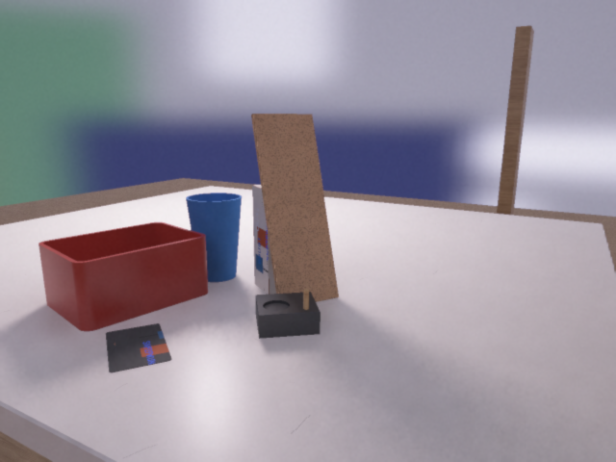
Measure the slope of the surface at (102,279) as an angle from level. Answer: 90°
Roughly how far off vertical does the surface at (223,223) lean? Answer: 6°
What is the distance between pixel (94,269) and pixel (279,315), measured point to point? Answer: 20 centimetres
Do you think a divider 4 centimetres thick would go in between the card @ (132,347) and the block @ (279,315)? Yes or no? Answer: yes
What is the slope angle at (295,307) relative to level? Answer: 1°
